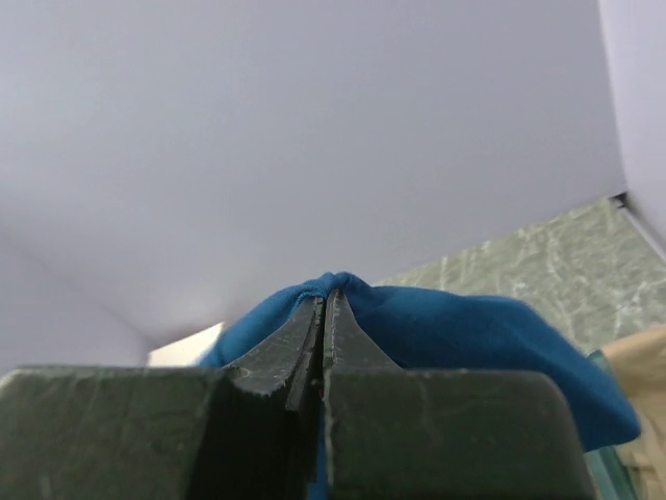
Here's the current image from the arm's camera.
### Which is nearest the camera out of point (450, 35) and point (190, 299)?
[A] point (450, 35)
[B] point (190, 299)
A

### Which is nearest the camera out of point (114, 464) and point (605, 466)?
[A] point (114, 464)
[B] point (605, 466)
A

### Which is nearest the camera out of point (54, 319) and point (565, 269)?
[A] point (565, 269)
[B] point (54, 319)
A

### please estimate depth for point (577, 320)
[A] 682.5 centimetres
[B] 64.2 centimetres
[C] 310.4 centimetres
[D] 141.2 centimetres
B

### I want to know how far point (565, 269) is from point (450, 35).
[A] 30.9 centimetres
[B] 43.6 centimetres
B

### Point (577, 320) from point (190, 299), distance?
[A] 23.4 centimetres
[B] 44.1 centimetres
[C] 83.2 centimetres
C

